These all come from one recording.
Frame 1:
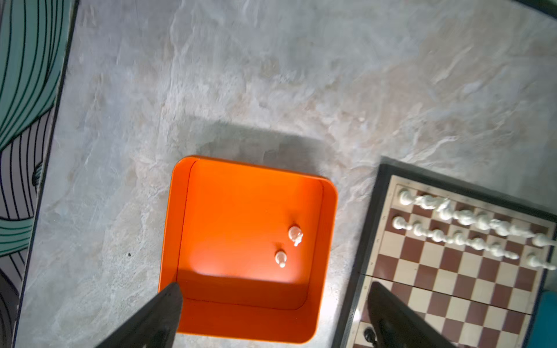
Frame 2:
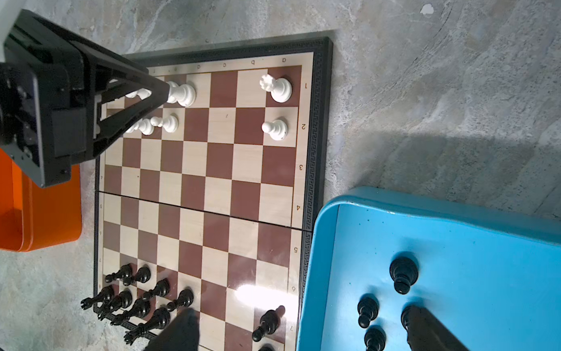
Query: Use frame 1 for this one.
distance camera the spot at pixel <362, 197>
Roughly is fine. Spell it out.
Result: two hundred eighty-four millimetres
